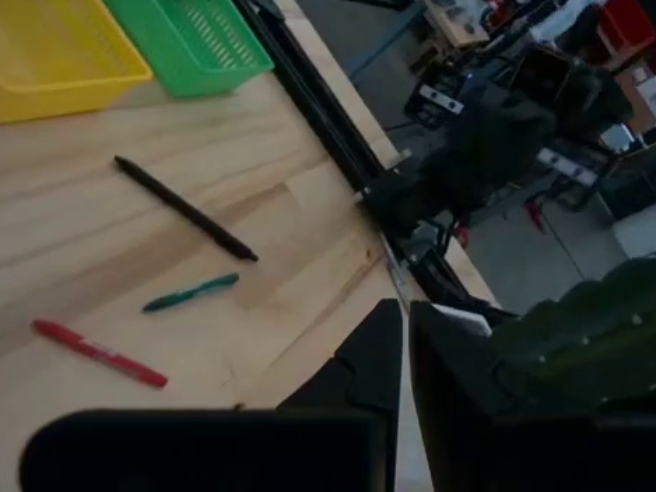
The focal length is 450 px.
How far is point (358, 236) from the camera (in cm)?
57.4
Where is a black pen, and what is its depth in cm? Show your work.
Position in the image: (129, 168)
Edge pixels: (115, 157), (254, 261)
Size in the image = √((254 - 115)² + (261 - 157)²) = 174 px
True size ≈ 14.4 cm
Distance from the camera = focal length × true size / size in the image = 450 × 14.4 / 174 = 37.2 cm
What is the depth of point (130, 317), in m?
0.32
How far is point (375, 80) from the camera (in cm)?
293.5
